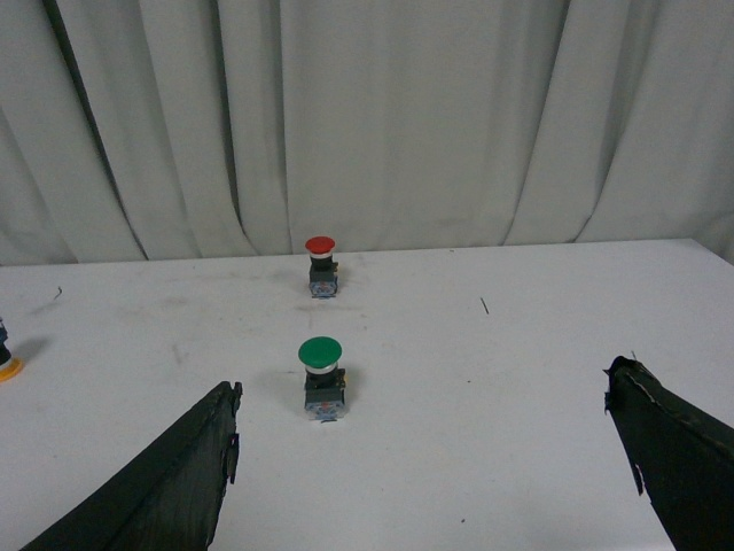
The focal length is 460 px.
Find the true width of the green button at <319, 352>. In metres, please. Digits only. 0.037
